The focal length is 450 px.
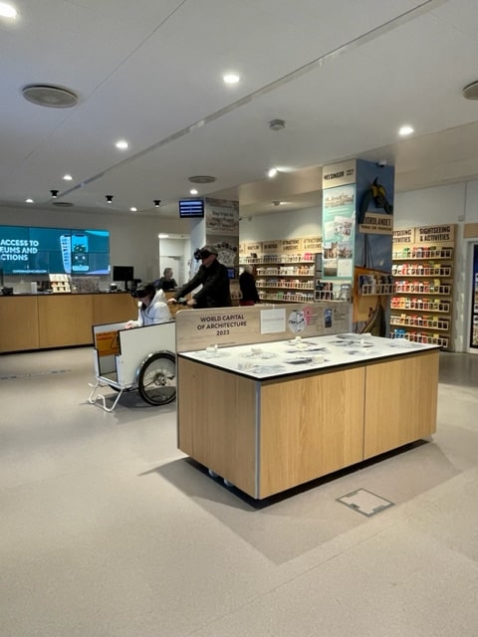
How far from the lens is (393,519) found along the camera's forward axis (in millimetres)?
2777

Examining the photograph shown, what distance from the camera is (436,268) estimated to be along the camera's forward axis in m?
8.65

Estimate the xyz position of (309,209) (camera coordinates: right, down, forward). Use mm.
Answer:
(1747, -2714, 11227)

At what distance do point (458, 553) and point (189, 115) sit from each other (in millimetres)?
4037

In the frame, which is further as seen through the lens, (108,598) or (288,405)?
(288,405)

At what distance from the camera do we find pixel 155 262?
12.2 m

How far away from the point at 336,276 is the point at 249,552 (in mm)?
4506

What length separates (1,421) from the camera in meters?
4.60

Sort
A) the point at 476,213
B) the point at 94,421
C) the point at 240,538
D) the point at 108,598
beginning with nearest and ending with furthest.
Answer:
1. the point at 108,598
2. the point at 240,538
3. the point at 94,421
4. the point at 476,213

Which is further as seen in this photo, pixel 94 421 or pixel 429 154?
pixel 429 154

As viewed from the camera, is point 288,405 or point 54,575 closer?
point 54,575

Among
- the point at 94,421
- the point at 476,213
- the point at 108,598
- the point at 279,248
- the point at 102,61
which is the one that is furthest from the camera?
the point at 279,248

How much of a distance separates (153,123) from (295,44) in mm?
1991

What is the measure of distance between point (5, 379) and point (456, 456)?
576 cm

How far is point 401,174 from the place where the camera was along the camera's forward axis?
738cm

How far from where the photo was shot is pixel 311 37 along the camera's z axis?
112 inches

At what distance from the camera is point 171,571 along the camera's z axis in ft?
7.50

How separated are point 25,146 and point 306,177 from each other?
13.5 ft

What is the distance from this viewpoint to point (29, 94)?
3.71 meters

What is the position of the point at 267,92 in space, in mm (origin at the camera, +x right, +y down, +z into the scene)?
(232, -1853, 3689)

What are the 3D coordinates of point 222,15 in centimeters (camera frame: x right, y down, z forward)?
(-9, -175, 260)

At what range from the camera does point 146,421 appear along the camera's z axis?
4633mm

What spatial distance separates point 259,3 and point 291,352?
7.53ft
